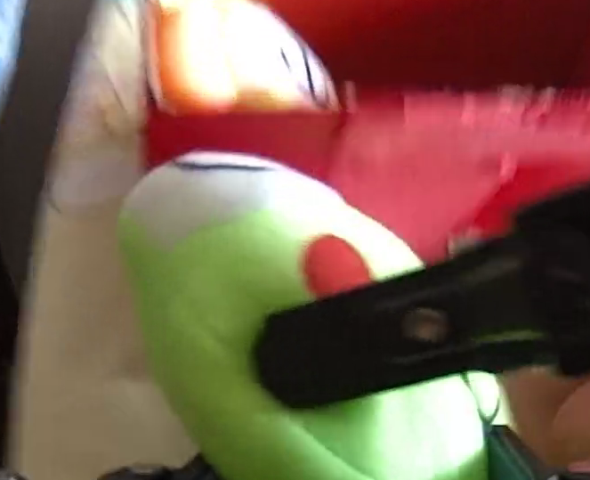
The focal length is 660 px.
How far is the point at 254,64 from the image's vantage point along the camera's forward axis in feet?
0.876

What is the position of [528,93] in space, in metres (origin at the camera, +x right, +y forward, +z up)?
(0.155, 0.421, 0.100)

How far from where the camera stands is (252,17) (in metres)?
0.280

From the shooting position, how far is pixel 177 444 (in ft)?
0.788

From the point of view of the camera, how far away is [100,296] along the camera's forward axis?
11.41 inches

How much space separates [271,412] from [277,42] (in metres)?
0.208

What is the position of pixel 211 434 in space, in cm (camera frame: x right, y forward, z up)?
(-1.5, 11.2, -3.3)

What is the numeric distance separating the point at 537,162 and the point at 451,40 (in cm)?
19.7

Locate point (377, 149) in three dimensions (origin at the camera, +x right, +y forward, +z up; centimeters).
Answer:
(2.4, 19.2, 2.7)

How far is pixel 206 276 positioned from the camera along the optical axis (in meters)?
0.111

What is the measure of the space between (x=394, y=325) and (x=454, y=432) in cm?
4.1

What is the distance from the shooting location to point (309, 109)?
0.589 ft

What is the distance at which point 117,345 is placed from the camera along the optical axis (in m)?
0.272

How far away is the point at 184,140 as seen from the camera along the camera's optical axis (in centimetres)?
18.1

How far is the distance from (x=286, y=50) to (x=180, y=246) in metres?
0.192

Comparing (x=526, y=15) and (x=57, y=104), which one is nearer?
(x=526, y=15)

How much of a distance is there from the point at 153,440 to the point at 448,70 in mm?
283

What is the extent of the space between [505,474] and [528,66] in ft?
1.145

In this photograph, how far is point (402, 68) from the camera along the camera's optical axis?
0.392 meters

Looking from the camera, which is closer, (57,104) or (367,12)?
(367,12)
